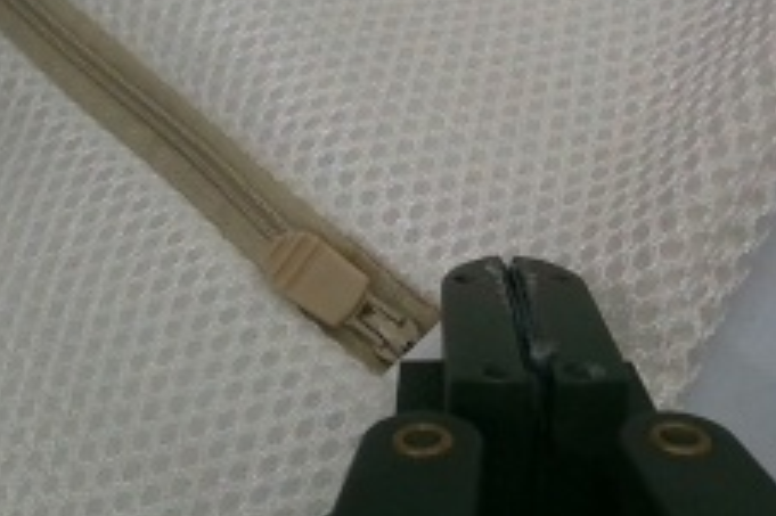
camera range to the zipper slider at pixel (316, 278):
10 centimeters
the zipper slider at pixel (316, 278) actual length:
2 centimeters
